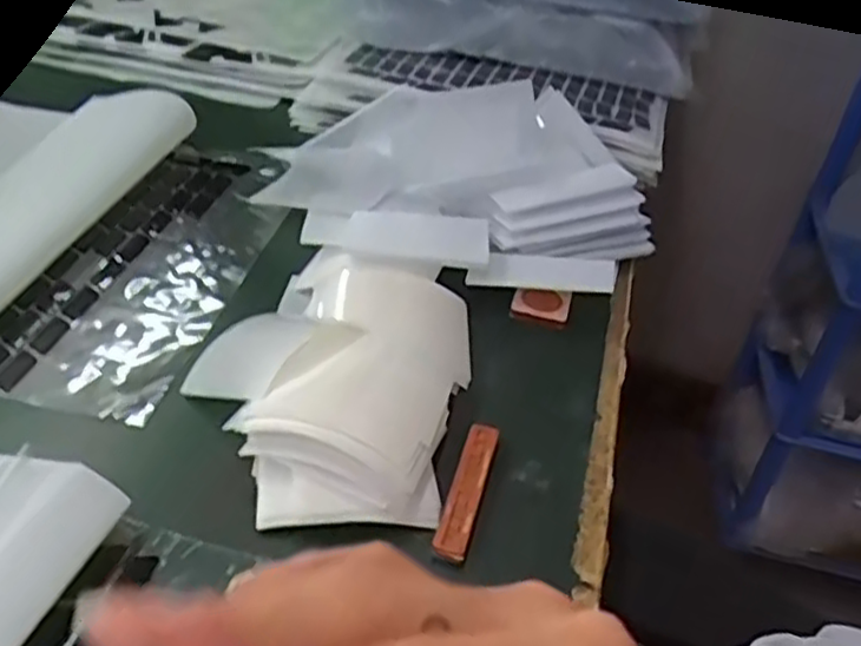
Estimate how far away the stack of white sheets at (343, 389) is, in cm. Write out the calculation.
Opposite edges: (181, 385), (468, 385)
Physical size ≈ 12.7 cm
Size in the image = 468 - 181 = 287 px
Focal length ≈ 820 px
Depth = focal length × physical size / size in the image = 820 × 12.7 / 287 = 36.3 cm
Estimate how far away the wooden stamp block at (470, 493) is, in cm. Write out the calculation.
Opposite edges: (485, 424), (445, 560)
Physical size ≈ 5.6 cm
Size in the image = √((485 - 445)² + (560 - 424)²) = 142 px
Depth = focal length × physical size / size in the image = 820 × 5.6 / 142 = 32.3 cm
